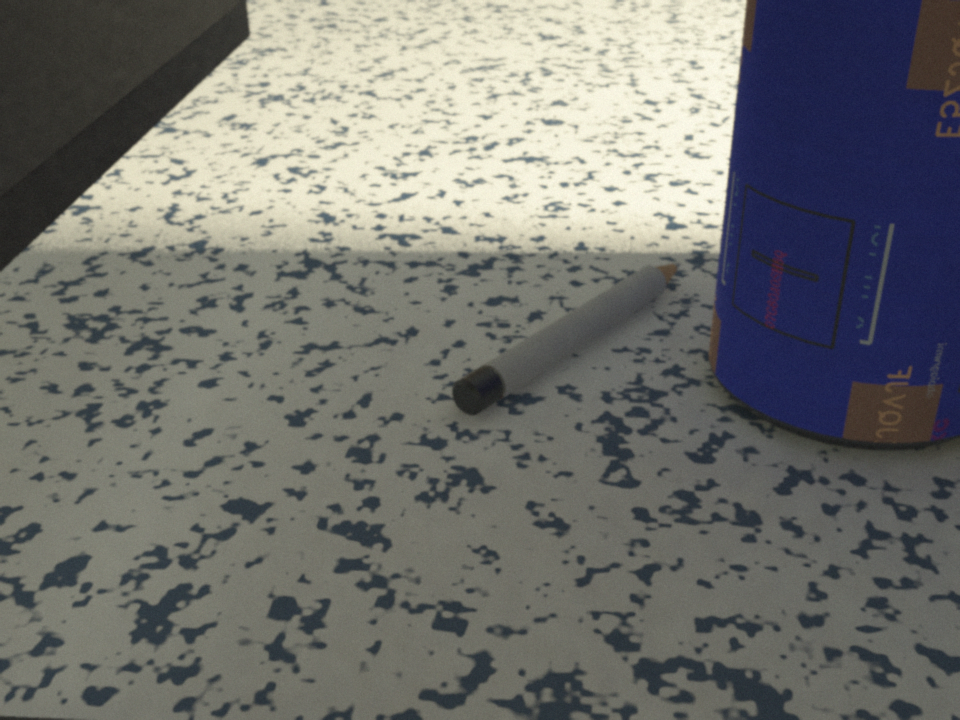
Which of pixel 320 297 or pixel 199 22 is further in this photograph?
pixel 320 297

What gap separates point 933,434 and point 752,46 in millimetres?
99

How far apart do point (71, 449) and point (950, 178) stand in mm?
208

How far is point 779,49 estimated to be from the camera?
23.3 cm

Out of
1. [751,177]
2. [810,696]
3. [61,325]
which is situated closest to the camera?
[810,696]

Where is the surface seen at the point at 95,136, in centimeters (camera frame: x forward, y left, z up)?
(21.0, 7.4, 4.3)

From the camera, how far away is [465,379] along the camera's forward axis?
10.79 inches

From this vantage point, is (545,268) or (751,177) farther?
(545,268)

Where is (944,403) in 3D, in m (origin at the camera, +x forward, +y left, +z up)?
(0.252, -0.107, -0.010)

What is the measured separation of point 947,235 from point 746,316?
0.050 metres

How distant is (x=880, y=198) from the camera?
230mm

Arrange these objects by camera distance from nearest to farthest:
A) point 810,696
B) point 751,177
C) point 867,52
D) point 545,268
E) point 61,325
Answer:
point 810,696 < point 867,52 < point 751,177 < point 61,325 < point 545,268

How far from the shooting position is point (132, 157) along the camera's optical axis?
0.456m

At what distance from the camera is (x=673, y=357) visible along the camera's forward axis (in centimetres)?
30.3

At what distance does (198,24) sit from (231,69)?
325 mm

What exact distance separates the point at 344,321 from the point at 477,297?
0.042m

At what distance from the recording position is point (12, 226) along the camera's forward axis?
178 mm

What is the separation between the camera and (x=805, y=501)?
24.5 centimetres

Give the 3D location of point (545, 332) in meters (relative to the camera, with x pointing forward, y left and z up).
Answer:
(0.295, -0.018, 0.007)

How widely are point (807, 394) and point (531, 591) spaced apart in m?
0.085

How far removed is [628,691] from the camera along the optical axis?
0.196 metres

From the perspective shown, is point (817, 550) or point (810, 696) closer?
point (810, 696)

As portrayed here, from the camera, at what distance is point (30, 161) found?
18.3 cm
